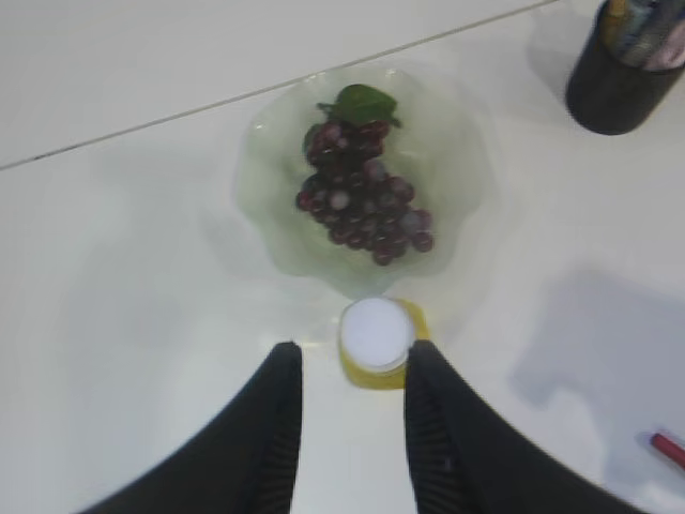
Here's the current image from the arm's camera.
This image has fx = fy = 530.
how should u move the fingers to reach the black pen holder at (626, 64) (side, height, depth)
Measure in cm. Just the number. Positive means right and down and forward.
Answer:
[+21.8, -5.1, +33.8]
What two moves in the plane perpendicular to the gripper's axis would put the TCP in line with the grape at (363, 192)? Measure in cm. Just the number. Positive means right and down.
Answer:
[+1.3, +4.8]
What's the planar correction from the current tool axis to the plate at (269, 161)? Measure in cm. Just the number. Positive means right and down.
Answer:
[-7.6, +3.8]
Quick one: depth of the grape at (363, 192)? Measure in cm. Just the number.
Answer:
44.1
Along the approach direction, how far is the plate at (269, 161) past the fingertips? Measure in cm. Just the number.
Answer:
39.4
